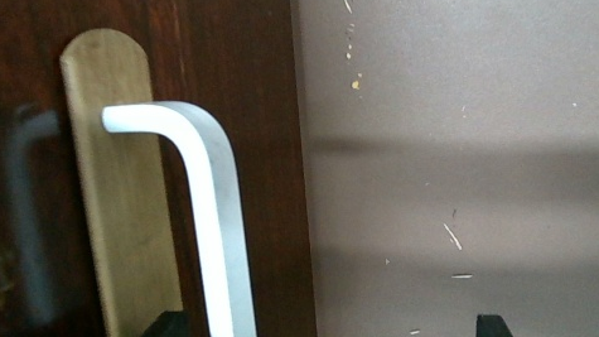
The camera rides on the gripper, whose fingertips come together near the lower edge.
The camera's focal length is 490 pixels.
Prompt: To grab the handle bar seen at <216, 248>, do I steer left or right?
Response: left

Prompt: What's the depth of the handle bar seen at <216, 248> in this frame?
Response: 127 millimetres

